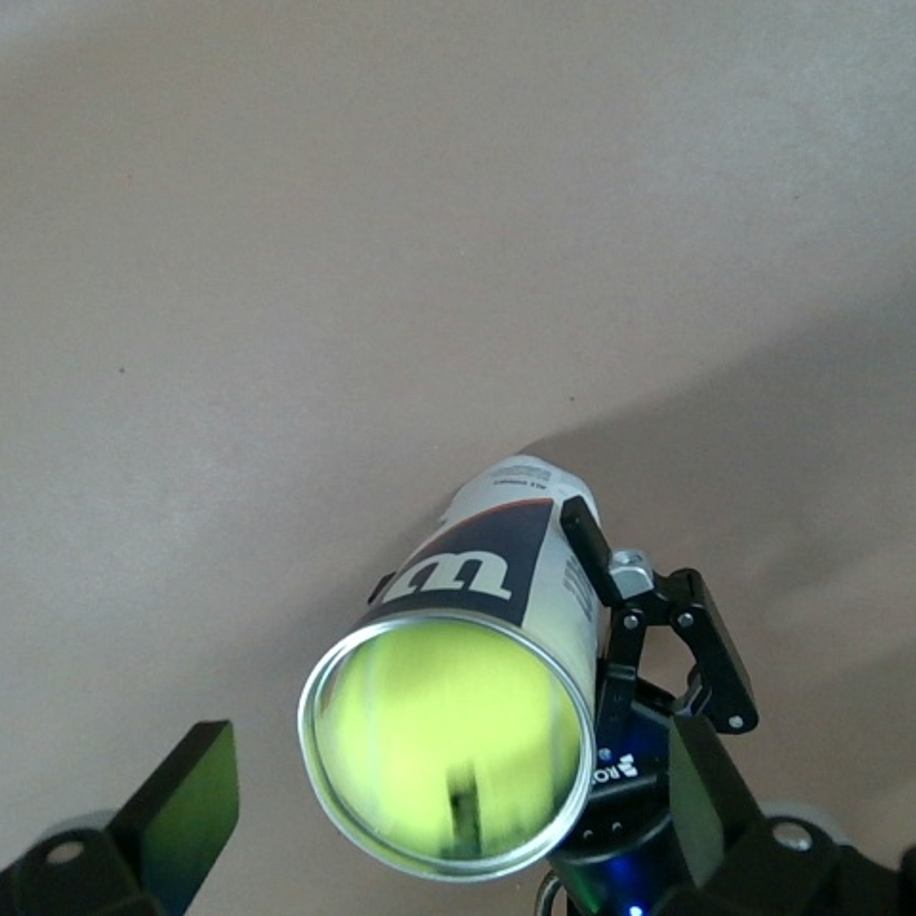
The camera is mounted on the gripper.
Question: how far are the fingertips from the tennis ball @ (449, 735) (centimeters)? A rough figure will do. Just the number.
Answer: 5

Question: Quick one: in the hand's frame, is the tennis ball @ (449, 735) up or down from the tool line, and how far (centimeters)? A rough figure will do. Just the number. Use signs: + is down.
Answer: 2

